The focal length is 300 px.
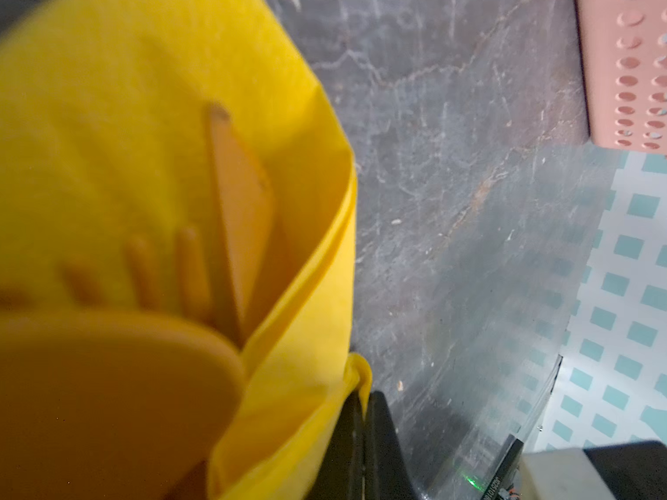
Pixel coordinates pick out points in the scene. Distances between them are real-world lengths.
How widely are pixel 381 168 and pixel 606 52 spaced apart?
0.164m

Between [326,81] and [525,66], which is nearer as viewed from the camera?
[326,81]

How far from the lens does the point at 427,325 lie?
4.73 inches

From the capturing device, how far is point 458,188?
10.6 centimetres

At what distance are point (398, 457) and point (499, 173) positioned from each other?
113 millimetres

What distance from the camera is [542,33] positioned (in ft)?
0.377

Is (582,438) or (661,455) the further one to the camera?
(582,438)

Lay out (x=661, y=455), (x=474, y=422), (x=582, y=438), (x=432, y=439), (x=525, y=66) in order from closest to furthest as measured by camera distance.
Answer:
(x=661, y=455) → (x=525, y=66) → (x=432, y=439) → (x=474, y=422) → (x=582, y=438)

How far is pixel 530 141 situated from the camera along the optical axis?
0.138 metres

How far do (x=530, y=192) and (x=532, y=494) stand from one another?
0.134 metres

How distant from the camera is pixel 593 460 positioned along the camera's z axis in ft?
0.287

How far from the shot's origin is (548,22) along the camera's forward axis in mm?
116

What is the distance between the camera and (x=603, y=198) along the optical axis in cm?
35.4

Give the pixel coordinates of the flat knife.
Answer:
(241,206)

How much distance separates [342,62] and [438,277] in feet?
0.269

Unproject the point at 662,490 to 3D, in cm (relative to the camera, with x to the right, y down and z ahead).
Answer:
(9.2, 6.3, 7.5)

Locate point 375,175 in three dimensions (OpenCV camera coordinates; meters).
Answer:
(0.011, -0.019, 0.077)

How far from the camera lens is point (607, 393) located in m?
0.470

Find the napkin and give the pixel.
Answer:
(118, 124)
